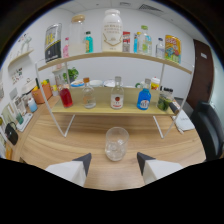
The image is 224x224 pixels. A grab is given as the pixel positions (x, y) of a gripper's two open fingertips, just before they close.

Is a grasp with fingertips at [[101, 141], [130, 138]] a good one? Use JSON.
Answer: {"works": true}

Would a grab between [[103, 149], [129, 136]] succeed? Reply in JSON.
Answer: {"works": true}

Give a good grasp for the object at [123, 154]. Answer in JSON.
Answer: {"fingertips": [[103, 139], [131, 142]]}

